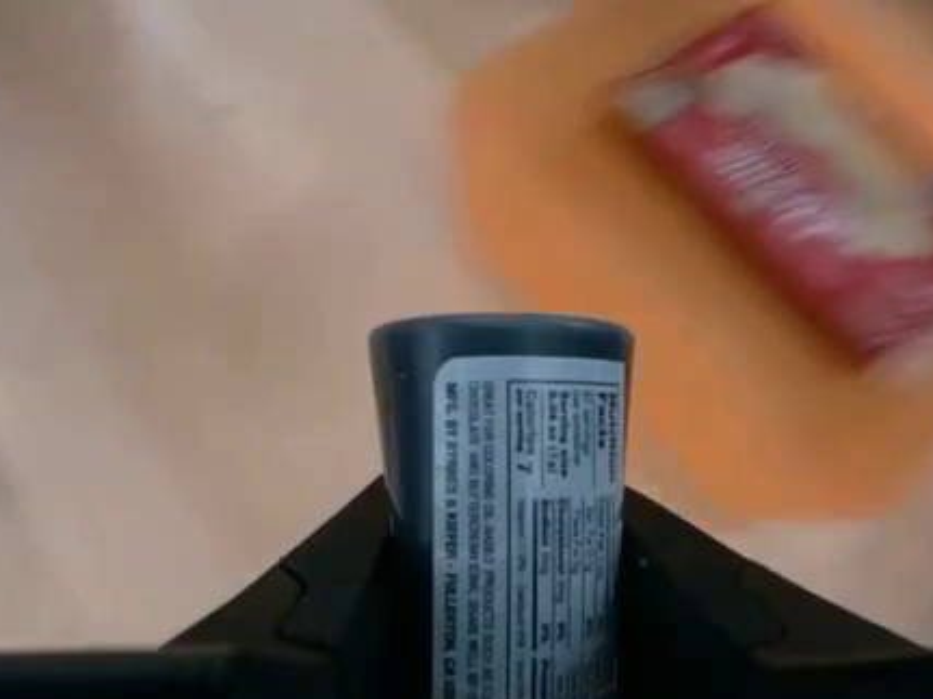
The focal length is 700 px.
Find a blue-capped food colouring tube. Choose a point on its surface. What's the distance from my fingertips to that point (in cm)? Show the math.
Where the fingertips would meet: pixel (500, 505), depth ≈ 10.9 cm
Blue-capped food colouring tube: pixel (501, 544), depth ≈ 7.5 cm
Ahead = object depth - fingertip depth = 7.5 - 10.9 = -3.4 cm
Right of the fingertips ≈ -0.3 cm
Down from the fingertips ≈ -0.2 cm
Distance = √(ahead² + right² + down²) = √((-3.4)² + (-0.3)² + (-0.2)²) = 3.4 cm
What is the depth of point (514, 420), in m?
0.075
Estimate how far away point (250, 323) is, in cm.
26.6
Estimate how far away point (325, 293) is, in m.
0.273
